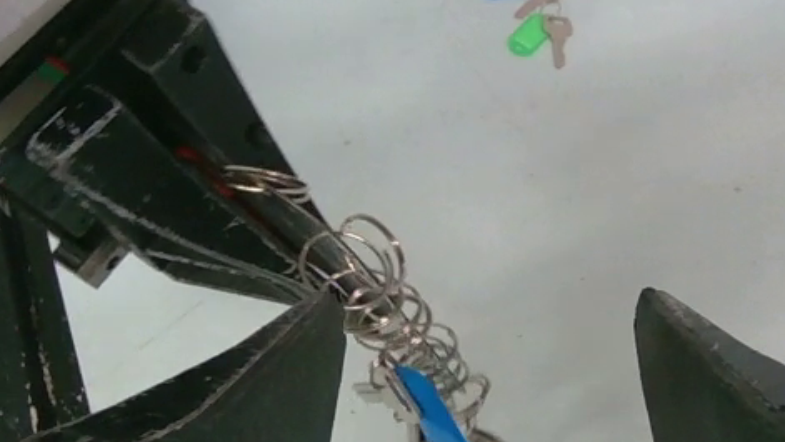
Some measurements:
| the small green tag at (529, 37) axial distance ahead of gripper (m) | 0.39 |
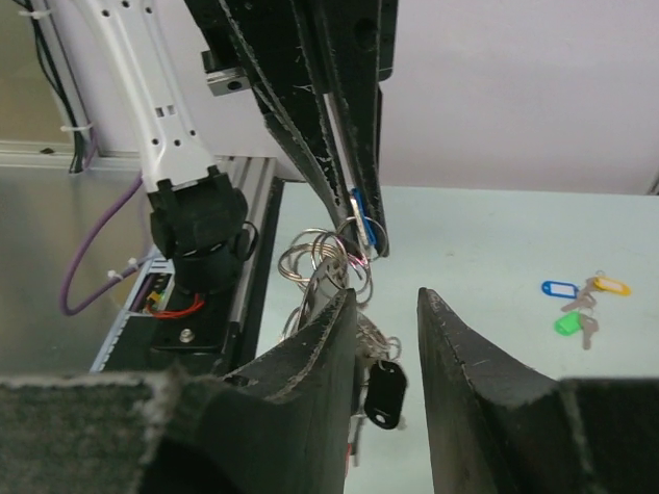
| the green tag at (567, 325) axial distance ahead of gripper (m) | 0.19 |
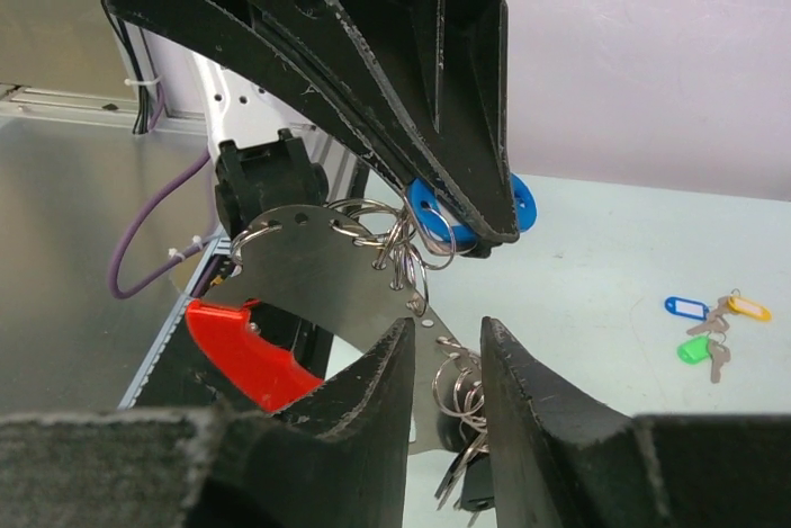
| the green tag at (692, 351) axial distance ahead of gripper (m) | 0.17 |
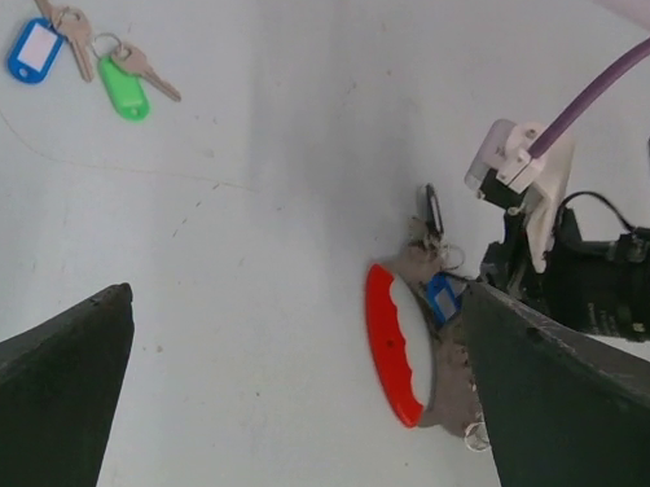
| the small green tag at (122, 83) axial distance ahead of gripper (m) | 0.23 |
